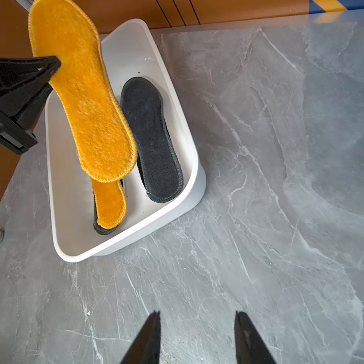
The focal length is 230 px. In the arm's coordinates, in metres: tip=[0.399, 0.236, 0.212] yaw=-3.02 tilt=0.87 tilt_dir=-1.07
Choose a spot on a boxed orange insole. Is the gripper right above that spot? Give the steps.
Boxed orange insole: pixel (111, 202)
Where the gripper would land: (266, 295)
Offset right in the picture ≈ -0.223 m
Offset up in the picture ≈ 0.125 m
Picture right, in the arm's axes = (cos(yaw), sin(yaw)) = (cos(-3.02), sin(-3.02)) = (-0.993, -0.121)
Picture up, in the arm's axes = (-sin(yaw), cos(yaw)) = (0.121, -0.993)
Move = offset right * picture right + offset up * picture up = -0.223 * (-0.993, -0.121) + 0.125 * (0.121, -0.993) = (0.237, -0.097) m
Goal = tip + move = (0.399, 0.236) + (0.237, -0.097) = (0.636, 0.139) m
Length of the move = sqrt(0.237^2 + (-0.097)^2) = 0.256 m
Lined up (within 0.02 m)? 0.256 >= 0.02, so no
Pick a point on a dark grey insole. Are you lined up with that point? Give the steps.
Dark grey insole: pixel (153, 139)
Where the gripper would land: (266, 295)
Offset right in the picture ≈ -0.158 m
Offset up in the picture ≈ 0.219 m
Picture right, in the arm's axes = (cos(yaw), sin(yaw)) = (cos(-3.02), sin(-3.02)) = (-0.993, -0.121)
Picture up, in the arm's axes = (-sin(yaw), cos(yaw)) = (0.121, -0.993)
Move = offset right * picture right + offset up * picture up = -0.158 * (-0.993, -0.121) + 0.219 * (0.121, -0.993) = (0.183, -0.198) m
Goal = tip + move = (0.399, 0.236) + (0.183, -0.198) = (0.582, 0.038) m
Length of the move = sqrt(0.183^2 + (-0.198)^2) = 0.270 m
Lined up (within 0.02 m)? 0.270 >= 0.02, so no
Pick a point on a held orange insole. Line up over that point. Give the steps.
Held orange insole: pixel (84, 94)
Where the gripper would land: (266, 295)
Offset right in the picture ≈ -0.159 m
Offset up in the picture ≈ 0.199 m
Picture right, in the arm's axes = (cos(yaw), sin(yaw)) = (cos(-3.02), sin(-3.02)) = (-0.993, -0.121)
Picture up, in the arm's axes = (-sin(yaw), cos(yaw)) = (0.121, -0.993)
Move = offset right * picture right + offset up * picture up = -0.159 * (-0.993, -0.121) + 0.199 * (0.121, -0.993) = (0.182, -0.178) m
Goal = tip + move = (0.399, 0.236) + (0.182, -0.178) = (0.581, 0.058) m
Length of the move = sqrt(0.182^2 + (-0.178)^2) = 0.255 m
Lined up before the move (within 0.02 m)? 0.255 >= 0.02, so no
